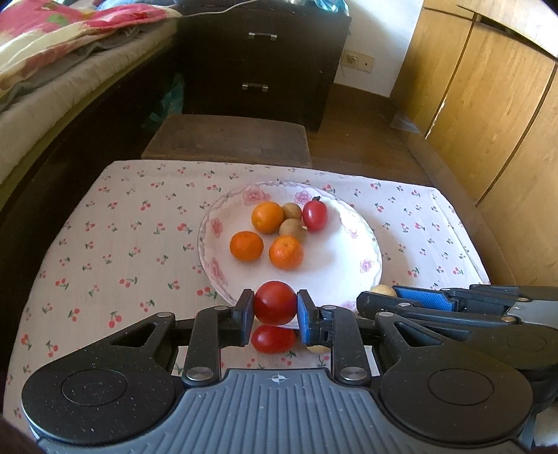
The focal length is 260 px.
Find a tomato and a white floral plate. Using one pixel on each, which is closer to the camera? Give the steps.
Tomato: at (276, 298), depth ≈ 14.5 cm
White floral plate: at (341, 264), depth ≈ 27.9 cm
Compare the depths: 14.5 < 27.9
Closer to the camera: tomato
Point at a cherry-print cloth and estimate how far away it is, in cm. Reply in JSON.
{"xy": [122, 261], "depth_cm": 24.1}
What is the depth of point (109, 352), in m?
0.06
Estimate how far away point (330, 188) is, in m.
0.37
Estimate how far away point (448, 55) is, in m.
0.70
